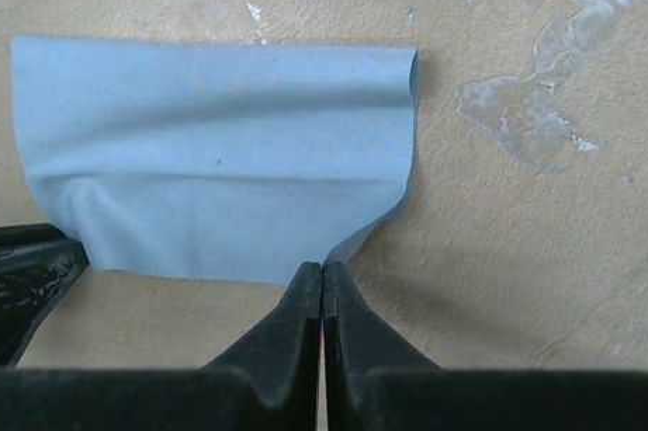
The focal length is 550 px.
- the light blue cloth aperture needed (centimeters): 7.5
- distance camera to the light blue cloth (centimeters): 17.4
